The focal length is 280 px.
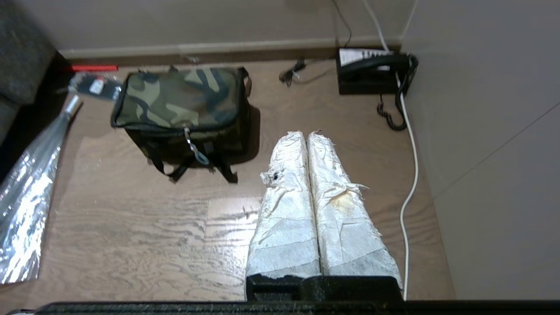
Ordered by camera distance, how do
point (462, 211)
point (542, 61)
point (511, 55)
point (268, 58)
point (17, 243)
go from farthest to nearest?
1. point (268, 58)
2. point (17, 243)
3. point (462, 211)
4. point (511, 55)
5. point (542, 61)

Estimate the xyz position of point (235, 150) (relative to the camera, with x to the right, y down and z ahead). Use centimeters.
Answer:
(-12.3, -2.5, 78.0)

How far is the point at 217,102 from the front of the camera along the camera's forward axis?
0.692 m

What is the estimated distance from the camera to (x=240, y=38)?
35.50 inches

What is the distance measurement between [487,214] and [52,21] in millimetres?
1243

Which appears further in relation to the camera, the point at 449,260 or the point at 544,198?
the point at 449,260

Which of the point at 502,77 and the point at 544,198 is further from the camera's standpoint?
the point at 502,77

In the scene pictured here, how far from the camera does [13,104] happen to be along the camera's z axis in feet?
2.588

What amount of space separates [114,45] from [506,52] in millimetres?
1060

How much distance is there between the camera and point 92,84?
3.142 feet

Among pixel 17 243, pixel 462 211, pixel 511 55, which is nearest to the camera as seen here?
pixel 511 55

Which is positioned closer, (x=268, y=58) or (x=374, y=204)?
(x=374, y=204)

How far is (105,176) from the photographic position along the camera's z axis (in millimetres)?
813

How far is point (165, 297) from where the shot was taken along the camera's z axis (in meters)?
0.659

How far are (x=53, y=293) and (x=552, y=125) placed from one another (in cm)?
104.6

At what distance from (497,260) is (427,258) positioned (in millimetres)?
183

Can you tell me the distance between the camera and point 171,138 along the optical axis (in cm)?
67.8

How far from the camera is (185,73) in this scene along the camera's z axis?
73.9cm

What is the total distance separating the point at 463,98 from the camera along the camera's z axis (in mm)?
586

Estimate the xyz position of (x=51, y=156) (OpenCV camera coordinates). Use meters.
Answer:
(-0.676, -0.009, 0.822)

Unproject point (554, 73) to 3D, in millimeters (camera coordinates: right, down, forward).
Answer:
(381, -119, 382)

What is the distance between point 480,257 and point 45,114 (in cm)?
126.4

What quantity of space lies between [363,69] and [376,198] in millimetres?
372
